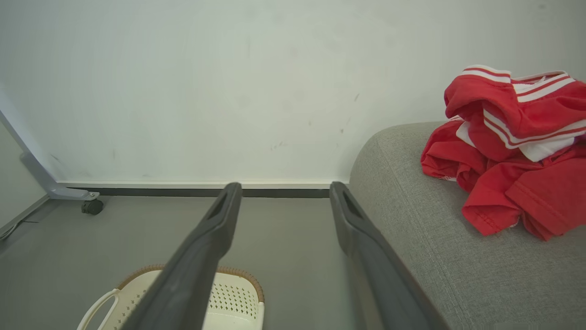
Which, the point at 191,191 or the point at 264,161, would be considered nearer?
the point at 264,161

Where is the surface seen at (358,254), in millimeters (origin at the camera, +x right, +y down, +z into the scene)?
(22, 24, 75)

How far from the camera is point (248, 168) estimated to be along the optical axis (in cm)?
72.0

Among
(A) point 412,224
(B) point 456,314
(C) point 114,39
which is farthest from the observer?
(C) point 114,39

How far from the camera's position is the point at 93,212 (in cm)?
75.2

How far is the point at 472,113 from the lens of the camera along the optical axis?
23.9 cm

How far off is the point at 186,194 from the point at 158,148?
0.193m

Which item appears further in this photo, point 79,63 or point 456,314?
point 79,63

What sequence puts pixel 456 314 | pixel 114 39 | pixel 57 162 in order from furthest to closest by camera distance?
1. pixel 57 162
2. pixel 114 39
3. pixel 456 314

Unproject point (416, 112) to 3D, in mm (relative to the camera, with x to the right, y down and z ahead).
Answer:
(323, -184, 568)

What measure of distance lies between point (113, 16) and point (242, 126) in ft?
1.279

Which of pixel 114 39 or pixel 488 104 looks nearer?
pixel 488 104

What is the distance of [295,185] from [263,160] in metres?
0.134

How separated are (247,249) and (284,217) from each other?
6.08 inches

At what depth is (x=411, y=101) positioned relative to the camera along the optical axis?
1.811 ft

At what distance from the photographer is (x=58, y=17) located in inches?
19.48

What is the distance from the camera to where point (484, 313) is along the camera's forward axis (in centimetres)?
18.2

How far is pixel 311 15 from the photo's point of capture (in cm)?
46.6

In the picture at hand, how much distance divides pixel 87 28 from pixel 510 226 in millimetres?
895

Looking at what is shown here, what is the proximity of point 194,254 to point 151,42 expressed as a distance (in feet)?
2.162

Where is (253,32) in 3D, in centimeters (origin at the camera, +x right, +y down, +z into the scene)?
(-8.8, -34.3, 49.5)

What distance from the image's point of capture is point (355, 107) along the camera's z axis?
576 millimetres

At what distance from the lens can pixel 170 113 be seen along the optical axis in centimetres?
62.8
